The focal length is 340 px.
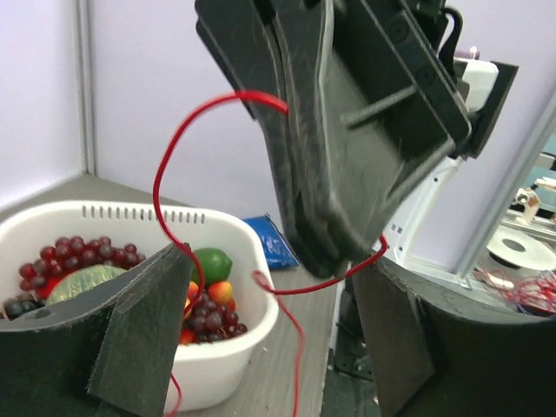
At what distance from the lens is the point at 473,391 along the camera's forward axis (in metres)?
0.06

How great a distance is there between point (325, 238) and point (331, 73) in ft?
0.19

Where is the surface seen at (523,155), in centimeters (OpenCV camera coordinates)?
(48.6, -11.0, 67.0)

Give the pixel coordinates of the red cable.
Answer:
[157,192]

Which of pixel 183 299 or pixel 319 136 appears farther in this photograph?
pixel 183 299

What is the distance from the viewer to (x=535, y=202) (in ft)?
3.95

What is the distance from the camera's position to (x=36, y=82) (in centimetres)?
72.1

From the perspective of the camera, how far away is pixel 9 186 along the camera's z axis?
0.73m

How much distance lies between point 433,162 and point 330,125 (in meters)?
0.05

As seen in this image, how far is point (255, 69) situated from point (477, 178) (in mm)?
753

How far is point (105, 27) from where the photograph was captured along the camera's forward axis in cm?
78.1

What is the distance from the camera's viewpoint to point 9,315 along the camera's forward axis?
1.276 feet

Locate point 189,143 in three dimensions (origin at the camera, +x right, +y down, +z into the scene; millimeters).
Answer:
(-221, -166, 848)

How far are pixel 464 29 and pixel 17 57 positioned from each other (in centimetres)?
86.1

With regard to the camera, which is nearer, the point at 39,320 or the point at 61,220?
the point at 39,320

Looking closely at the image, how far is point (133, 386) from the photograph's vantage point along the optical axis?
89mm

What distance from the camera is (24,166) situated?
75.5 centimetres

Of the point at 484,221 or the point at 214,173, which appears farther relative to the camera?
the point at 214,173
